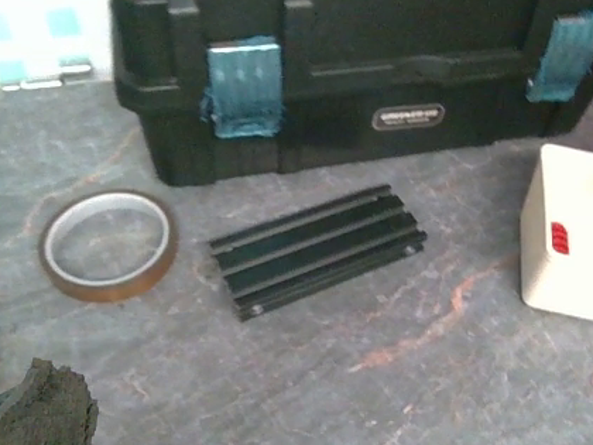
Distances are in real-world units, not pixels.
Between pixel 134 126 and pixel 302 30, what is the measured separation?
0.216m

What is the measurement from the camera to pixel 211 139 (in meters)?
0.422

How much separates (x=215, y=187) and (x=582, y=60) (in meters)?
0.310

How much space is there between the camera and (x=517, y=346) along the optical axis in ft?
1.222

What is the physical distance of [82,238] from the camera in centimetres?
43.2

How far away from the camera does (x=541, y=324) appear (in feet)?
1.260

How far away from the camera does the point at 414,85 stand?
0.416 m

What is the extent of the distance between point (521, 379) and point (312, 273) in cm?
15.8

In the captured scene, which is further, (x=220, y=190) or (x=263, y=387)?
(x=220, y=190)

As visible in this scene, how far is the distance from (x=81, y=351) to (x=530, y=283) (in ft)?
1.001

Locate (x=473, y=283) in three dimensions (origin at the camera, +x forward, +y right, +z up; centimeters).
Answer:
(40.7, 13.5, -4.7)

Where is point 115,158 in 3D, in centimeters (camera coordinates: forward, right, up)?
(48.7, -14.8, 5.2)

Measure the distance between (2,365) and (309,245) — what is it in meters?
0.209

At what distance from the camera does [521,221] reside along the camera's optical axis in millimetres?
439

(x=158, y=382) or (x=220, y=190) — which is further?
(x=220, y=190)

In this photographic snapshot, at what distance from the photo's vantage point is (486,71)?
411 millimetres

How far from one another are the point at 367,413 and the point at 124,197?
0.794ft

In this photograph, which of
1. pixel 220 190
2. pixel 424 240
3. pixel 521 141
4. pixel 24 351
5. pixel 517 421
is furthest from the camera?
pixel 521 141

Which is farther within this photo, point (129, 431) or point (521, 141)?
point (521, 141)

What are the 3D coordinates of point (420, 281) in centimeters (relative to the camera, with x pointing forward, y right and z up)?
(40.7, 9.4, -4.5)

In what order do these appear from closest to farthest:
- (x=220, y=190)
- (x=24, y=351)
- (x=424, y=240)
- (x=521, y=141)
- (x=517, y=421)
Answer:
(x=517, y=421)
(x=24, y=351)
(x=424, y=240)
(x=220, y=190)
(x=521, y=141)

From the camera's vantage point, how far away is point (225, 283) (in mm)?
387

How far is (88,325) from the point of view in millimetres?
384
